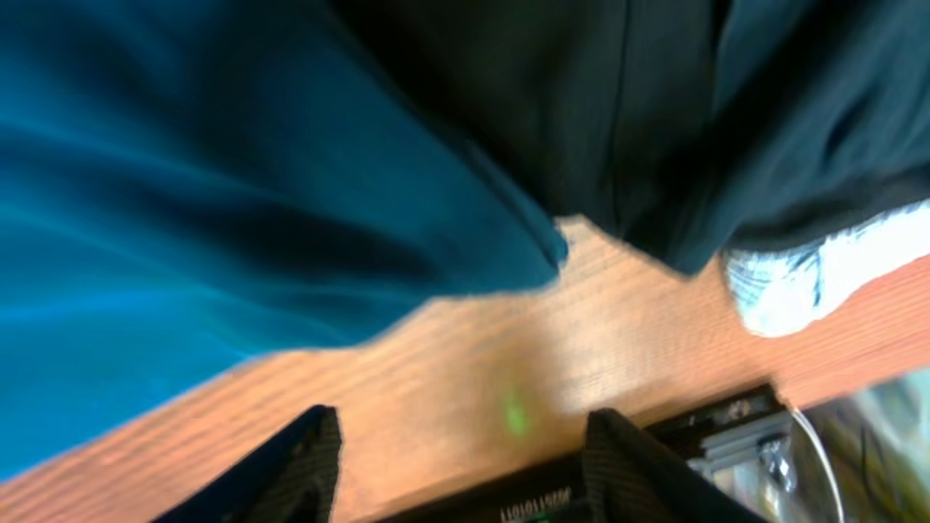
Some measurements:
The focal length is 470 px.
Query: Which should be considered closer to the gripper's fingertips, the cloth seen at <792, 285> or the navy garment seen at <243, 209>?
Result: navy garment
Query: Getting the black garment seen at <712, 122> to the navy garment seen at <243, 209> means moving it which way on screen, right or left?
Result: left
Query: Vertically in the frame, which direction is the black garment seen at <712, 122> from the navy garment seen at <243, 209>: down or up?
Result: up
